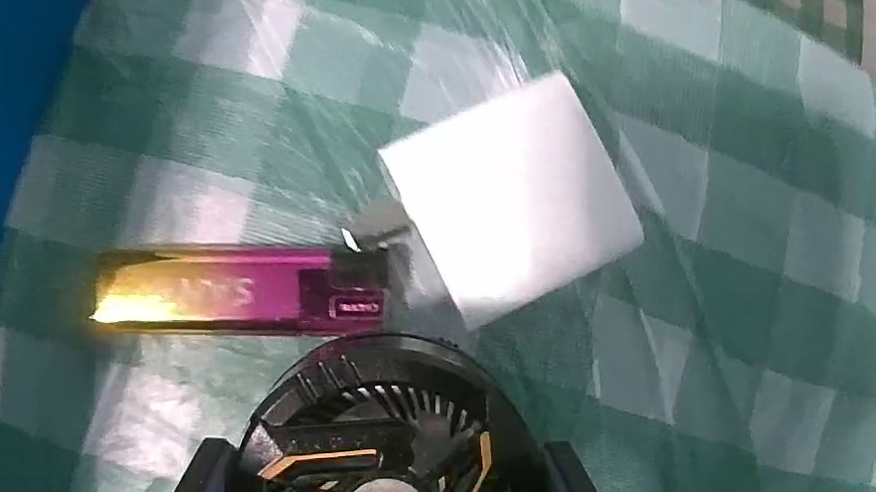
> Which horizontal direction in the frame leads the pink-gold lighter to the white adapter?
Right
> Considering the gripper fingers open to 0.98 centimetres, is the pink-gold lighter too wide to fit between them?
Yes
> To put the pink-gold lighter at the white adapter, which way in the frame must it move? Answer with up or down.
Up
